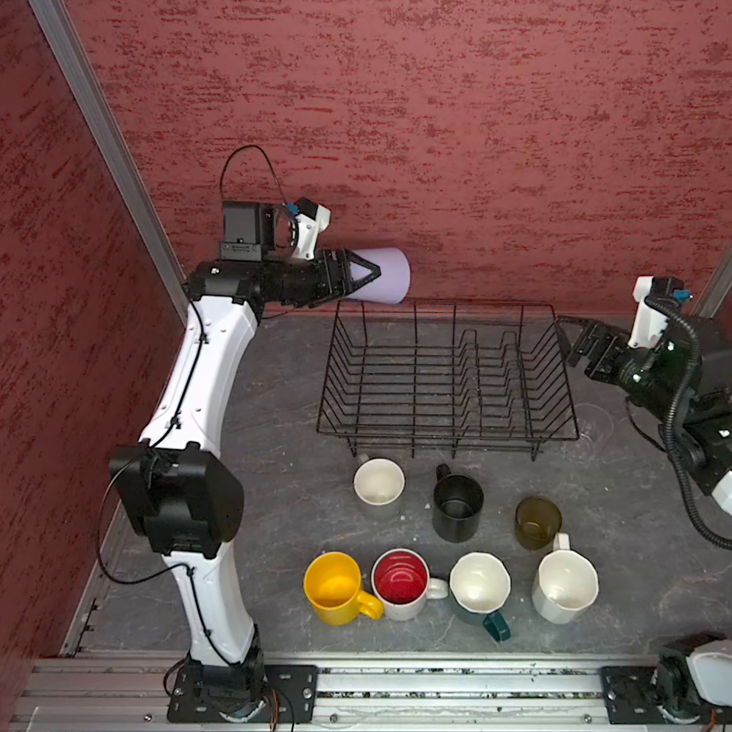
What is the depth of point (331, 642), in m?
0.800
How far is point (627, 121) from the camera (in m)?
0.919
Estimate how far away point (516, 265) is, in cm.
116.1
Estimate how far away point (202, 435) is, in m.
0.504
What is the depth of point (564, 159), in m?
0.968
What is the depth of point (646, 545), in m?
0.902
